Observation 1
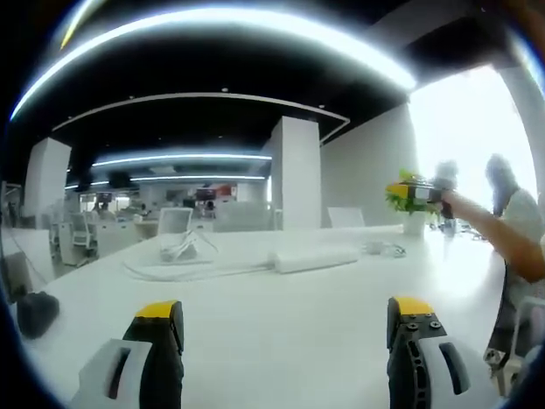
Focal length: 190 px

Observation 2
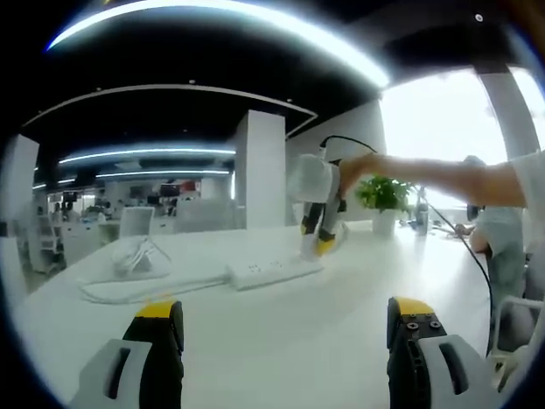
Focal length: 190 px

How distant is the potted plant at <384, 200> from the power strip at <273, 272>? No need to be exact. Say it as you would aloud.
eight hundred three millimetres
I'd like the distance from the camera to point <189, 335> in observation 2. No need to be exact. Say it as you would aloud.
one hundred fifty-five millimetres
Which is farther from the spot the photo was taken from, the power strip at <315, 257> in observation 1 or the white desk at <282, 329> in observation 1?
the power strip
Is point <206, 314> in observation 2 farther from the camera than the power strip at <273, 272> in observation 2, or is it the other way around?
the power strip at <273, 272> in observation 2
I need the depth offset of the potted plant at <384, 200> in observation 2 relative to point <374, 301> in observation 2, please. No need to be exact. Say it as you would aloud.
six hundred eighteen millimetres
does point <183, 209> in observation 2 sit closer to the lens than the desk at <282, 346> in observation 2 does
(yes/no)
no
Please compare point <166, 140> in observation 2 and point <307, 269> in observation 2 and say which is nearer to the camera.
point <307, 269> in observation 2
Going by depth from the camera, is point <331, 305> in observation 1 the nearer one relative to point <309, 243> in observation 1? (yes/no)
yes
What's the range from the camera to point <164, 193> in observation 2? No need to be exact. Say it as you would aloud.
four thousand one hundred sixteen millimetres
